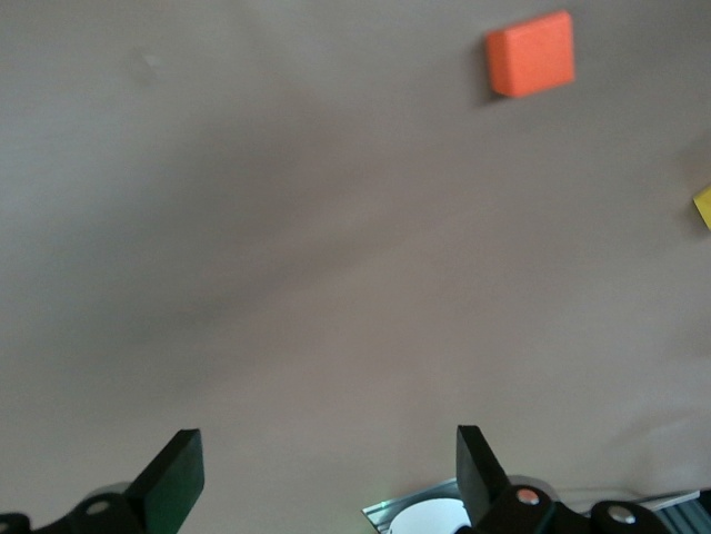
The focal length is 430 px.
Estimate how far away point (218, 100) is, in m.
0.368
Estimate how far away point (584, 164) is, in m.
0.423
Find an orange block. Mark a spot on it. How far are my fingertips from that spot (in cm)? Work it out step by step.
Where the fingertips would meet: pixel (331, 434), depth ≈ 16.4 cm
Orange block: pixel (529, 55), depth ≈ 33.0 cm
Forward = object depth - fingertip depth = 33.0 - 16.4 = 16.6 cm
Right of the fingertips ≈ 14.2 cm
Down from the fingertips ≈ -23.0 cm
Straight-line distance = sqrt(forward^2 + right^2 + down^2) = sqrt(16.6^2 + 14.2^2 + (-23.0)^2) = 31.7 cm
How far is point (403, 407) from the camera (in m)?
0.563
